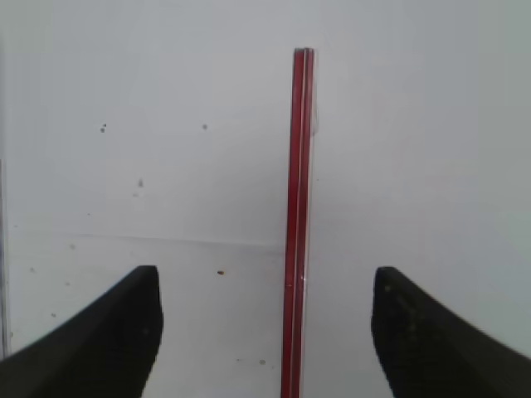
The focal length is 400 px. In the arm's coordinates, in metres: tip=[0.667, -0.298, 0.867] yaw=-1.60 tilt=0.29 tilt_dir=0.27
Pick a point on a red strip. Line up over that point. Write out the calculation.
Red strip: pixel (300, 215)
Going straight down, the gripper lands at: (282, 229)
Offset right in the image ≈ 0.010 m
Offset up in the image ≈ 0.007 m
Image right, in the arm's axes = (cos(yaw), sin(yaw)) = (cos(-1.60), sin(-1.60)) = (-0.029, -1.000)
Image up, in the arm's axes = (-sin(yaw), cos(yaw)) = (1.000, -0.029)
Move = offset right × image right + offset up × image up = 0.010 × (-0.029, -1.000) + 0.007 × (1.000, -0.029) = (0.007, -0.010) m
Target = tip + move = (0.667, -0.298) + (0.007, -0.010) = (0.674, -0.308) m
Distance to move = √(0.007² + (-0.010)²) = 0.012 m
Already lined up (within 0.02 m)? 0.012 < 0.02, so yes
